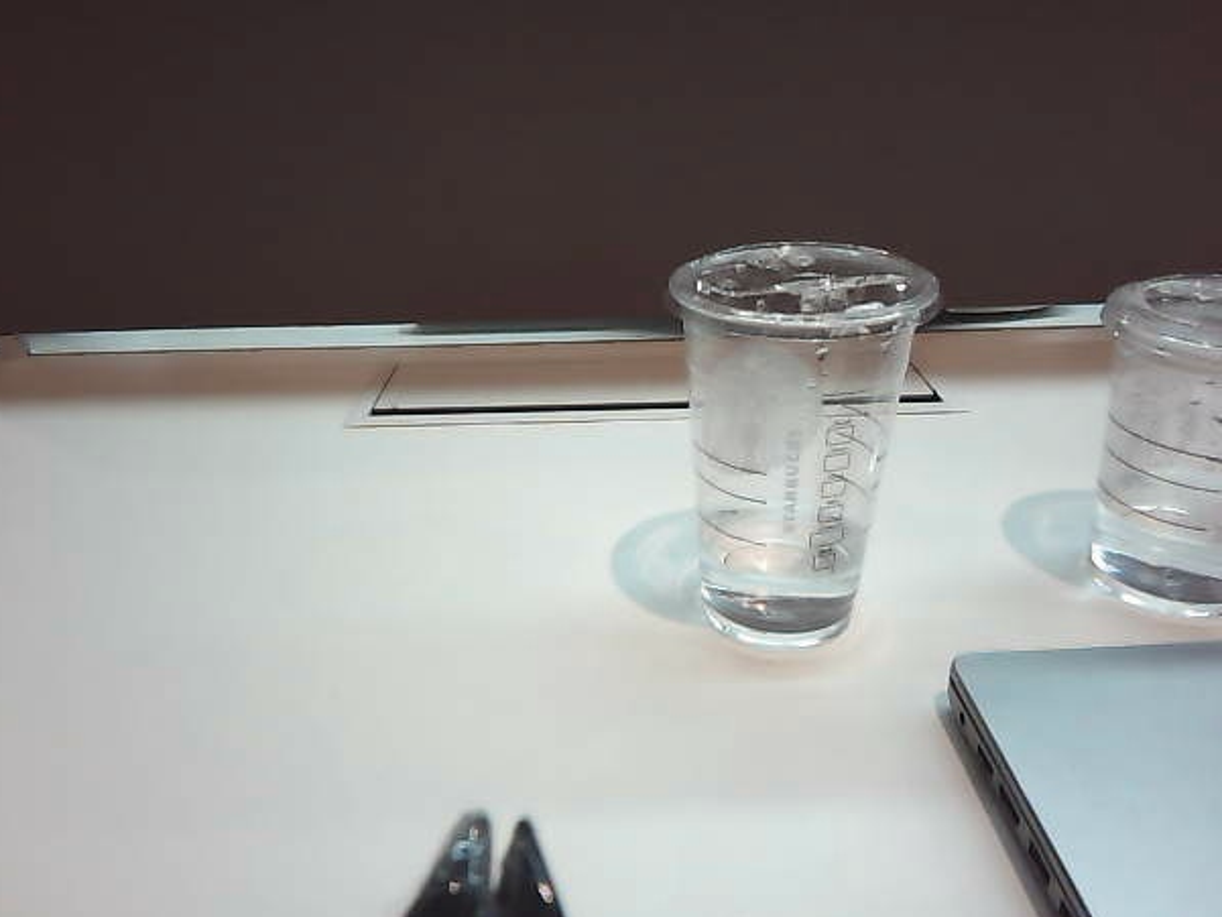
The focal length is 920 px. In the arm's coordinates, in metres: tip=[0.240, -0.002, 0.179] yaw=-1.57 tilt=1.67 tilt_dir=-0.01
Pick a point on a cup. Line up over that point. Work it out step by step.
Cup: at (800, 330)
Going straight down, the gripper lands: below the picture
Error right in the picture ≈ 0.076 m
Error up in the picture ≈ 0.227 m
Picture right, in the arm's axes = (cos(yaw), sin(yaw)) = (cos(-1.57), sin(-1.57)) = (0.001, -1.000)
Picture up, in the arm's axes = (-sin(yaw), cos(yaw)) = (1.000, 0.001)
Move = error right × picture right + error up × picture up = 0.076 × (0.001, -1.000) + 0.227 × (1.000, 0.001) = (0.227, -0.076) m
New position = tip + move = (0.240, -0.002) + (0.227, -0.076) = (0.467, -0.078) m
Length of the move = √(0.227² + (-0.076)²) = 0.239 m
Already lined up (within 0.02 m)? 0.239 ≥ 0.02, so no
